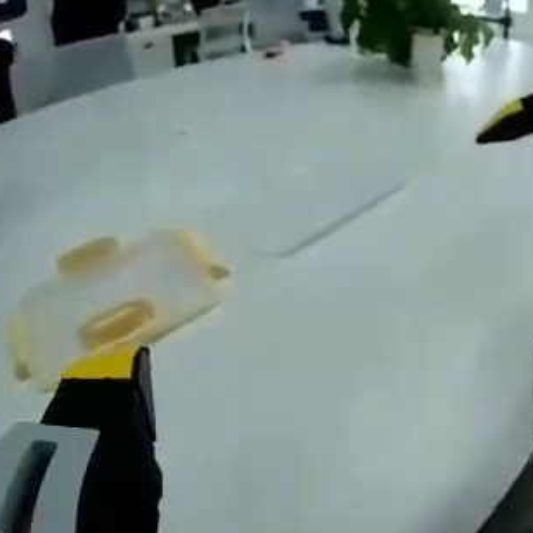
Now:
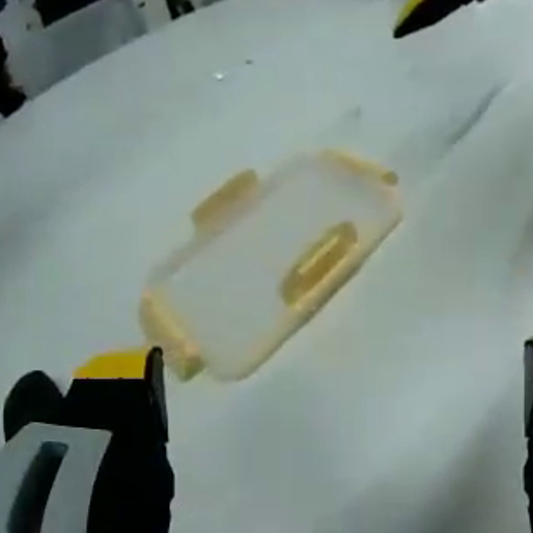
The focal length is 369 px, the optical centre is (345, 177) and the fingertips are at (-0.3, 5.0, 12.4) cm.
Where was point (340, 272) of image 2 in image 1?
[138, 336]
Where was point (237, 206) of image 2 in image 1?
[97, 264]
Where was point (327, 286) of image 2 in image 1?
[123, 344]
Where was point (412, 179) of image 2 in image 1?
[244, 273]
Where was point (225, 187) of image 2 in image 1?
[84, 247]
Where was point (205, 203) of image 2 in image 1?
[66, 255]
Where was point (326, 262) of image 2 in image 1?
[121, 326]
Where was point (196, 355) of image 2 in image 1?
[25, 364]
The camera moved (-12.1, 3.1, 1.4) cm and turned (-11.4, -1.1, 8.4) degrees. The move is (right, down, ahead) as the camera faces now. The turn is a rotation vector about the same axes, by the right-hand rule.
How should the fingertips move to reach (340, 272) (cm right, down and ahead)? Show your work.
In image 1: (138, 336)
Lens distortion: too large to triangulate
Depth by eye ≈ 20.9 cm
Right of the camera = (x − centre x) × depth ÷ focal length = (340 − 345) × 20.9 ÷ 369 = -0.3 cm
Down from the camera = (y − centre y) × depth ÷ focal length = (272 − 177) × 20.9 ÷ 369 = 5.4 cm
Offset = (right, down, depth) − fingertips = (-0.3, 5.4, 20.9) − (-0.3, 5.0, 12.4) = (0.0, 0.4, 8.5) cm
Between the fingers? no
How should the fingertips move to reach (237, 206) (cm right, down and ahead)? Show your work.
In image 1: (97, 264)
Lens distortion: too large to triangulate
Depth by eye ≈ 26.6 cm
Right of the camera ≈ -8.0 cm
Down from the camera ≈ 2.2 cm
Offset = (right, down, depth) − fingertips = (-8.0, 2.2, 26.6) − (-0.3, 5.0, 12.4) = (-7.7, -2.8, 14.2) cm
Between the fingers? no
